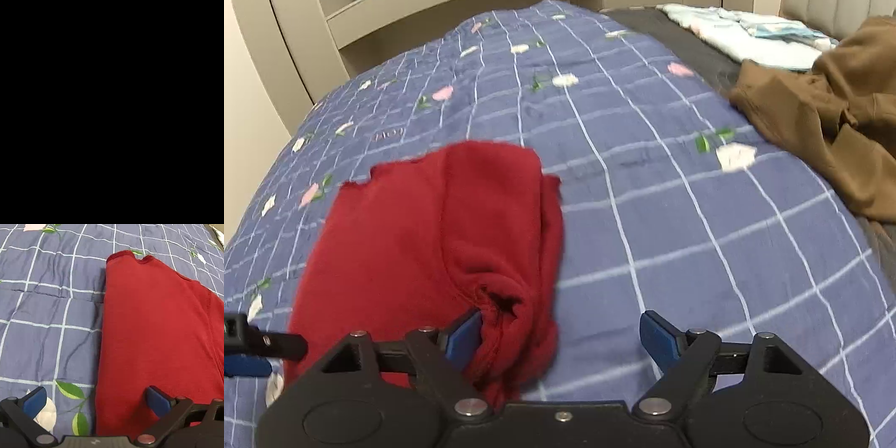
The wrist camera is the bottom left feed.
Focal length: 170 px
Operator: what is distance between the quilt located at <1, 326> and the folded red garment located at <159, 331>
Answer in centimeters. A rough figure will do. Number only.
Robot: 18
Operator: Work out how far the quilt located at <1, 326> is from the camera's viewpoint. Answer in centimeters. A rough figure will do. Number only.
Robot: 17
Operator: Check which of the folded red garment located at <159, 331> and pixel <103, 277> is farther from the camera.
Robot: pixel <103, 277>
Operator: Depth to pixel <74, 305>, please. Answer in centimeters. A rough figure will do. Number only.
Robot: 22
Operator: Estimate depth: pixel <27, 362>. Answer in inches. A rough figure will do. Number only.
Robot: 7
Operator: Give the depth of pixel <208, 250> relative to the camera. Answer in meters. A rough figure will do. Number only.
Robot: 0.47
